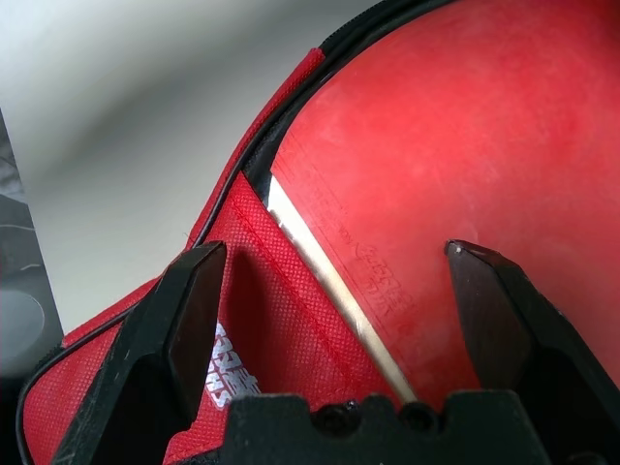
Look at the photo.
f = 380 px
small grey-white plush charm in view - nope
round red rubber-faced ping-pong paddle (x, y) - [454, 146]
